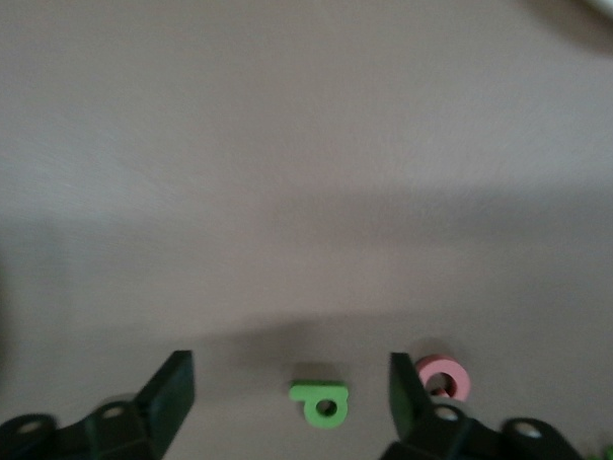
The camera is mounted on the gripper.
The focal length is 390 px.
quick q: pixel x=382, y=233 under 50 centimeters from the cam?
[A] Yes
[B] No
A
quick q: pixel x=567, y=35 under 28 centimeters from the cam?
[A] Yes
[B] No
A
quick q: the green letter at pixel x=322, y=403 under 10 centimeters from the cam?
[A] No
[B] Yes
A
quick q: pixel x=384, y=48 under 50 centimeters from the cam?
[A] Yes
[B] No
A
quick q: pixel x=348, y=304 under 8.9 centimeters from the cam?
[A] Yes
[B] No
B
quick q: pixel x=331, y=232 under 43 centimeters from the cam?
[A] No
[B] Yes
B
